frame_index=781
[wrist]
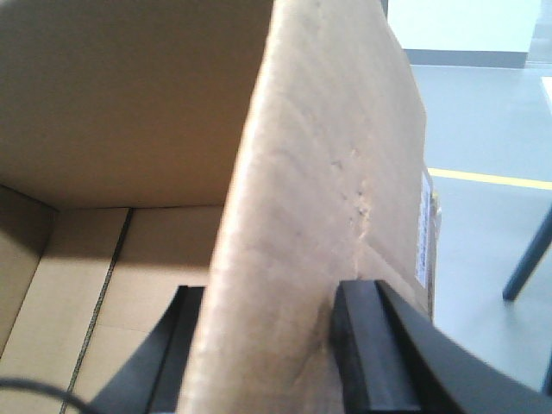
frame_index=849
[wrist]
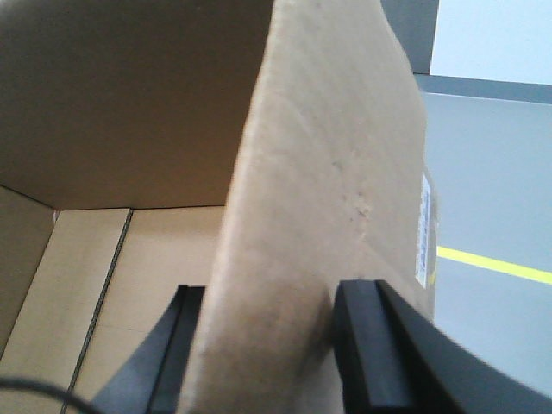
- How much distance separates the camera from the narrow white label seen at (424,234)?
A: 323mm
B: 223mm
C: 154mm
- B
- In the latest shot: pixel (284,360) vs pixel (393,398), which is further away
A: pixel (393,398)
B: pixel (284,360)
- B
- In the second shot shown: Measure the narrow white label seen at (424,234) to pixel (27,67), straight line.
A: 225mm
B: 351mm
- A
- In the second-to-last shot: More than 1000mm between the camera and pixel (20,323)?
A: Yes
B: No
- B
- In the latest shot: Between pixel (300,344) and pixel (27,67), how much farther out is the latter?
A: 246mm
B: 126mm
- B
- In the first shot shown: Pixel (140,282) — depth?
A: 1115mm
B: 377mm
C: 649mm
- B
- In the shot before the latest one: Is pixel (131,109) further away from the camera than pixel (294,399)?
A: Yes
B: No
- A
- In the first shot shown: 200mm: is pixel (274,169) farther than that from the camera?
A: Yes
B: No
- B
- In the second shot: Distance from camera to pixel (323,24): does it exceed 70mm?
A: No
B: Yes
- B
